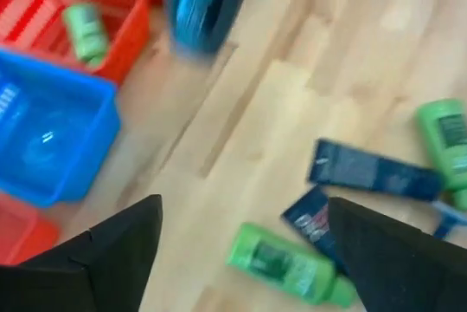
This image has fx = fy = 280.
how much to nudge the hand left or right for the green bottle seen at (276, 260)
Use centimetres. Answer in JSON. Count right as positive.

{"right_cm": 3.4}

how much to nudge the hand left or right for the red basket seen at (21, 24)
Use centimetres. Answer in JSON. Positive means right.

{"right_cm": -24.0}

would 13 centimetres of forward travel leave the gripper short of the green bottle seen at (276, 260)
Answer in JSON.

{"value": false}

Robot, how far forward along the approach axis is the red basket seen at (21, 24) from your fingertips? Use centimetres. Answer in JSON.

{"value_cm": 25.5}

